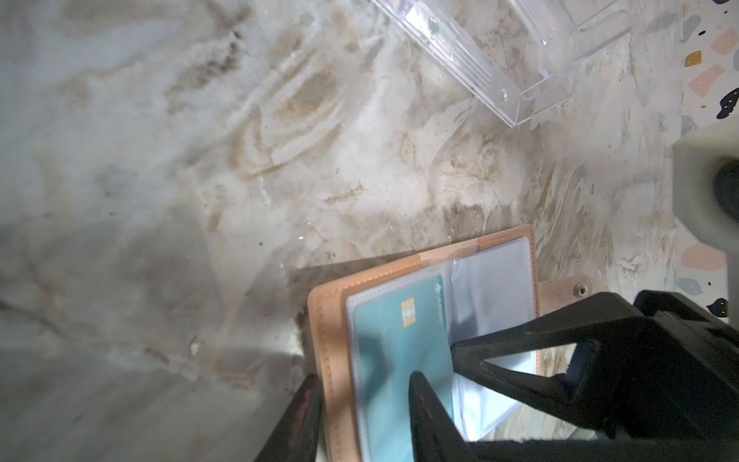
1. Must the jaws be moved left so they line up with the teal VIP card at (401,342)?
No
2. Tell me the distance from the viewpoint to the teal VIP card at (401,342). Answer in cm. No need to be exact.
Approx. 11 centimeters
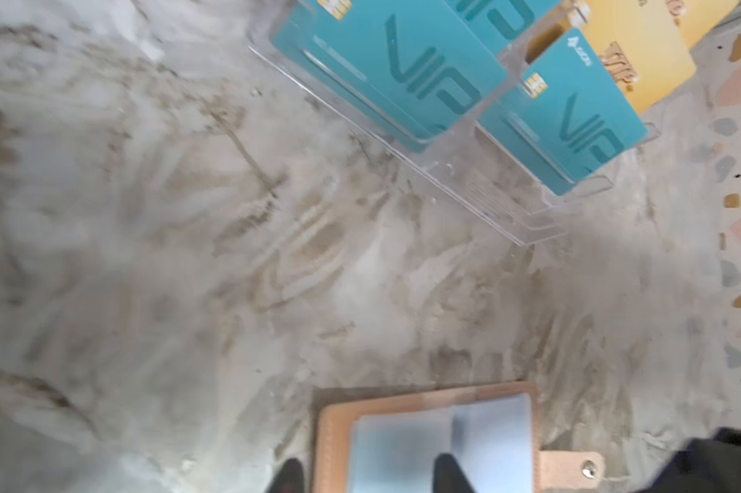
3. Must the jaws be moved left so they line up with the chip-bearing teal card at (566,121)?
No
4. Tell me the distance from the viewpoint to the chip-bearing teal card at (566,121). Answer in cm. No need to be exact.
Approx. 21 centimeters
